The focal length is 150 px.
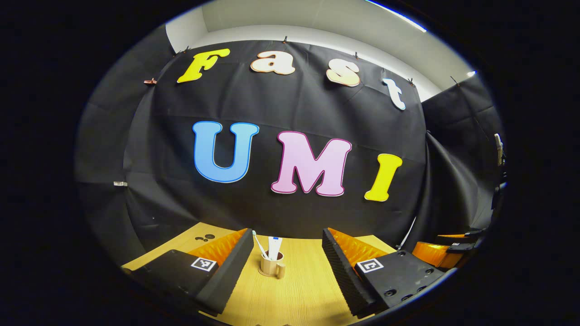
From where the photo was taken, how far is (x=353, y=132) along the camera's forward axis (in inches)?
26.31

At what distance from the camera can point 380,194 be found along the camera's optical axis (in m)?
0.693

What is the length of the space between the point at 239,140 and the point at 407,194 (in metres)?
1.048

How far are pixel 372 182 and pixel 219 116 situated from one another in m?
0.863

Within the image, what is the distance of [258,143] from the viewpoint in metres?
0.626

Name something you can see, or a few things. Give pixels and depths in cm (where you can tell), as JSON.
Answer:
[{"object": "cup", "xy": [271, 264], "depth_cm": 37.9}, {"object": "desk", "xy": [299, 299]}]

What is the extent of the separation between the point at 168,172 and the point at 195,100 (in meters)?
0.439

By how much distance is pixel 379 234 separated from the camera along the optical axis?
0.720 metres

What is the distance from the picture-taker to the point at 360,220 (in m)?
0.706

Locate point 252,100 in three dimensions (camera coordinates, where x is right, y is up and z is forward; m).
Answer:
(-0.176, 0.356, 0.610)

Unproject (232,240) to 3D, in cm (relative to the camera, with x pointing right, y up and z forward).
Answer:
(-5.4, -8.1, 11.4)

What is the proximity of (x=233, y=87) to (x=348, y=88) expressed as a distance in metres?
0.608

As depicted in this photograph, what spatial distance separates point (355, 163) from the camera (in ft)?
2.215

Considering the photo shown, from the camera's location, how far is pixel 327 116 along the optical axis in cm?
64.9

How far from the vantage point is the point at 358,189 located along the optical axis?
26.97 inches

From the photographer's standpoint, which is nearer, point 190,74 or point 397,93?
point 190,74

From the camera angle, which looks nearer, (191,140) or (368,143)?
(191,140)
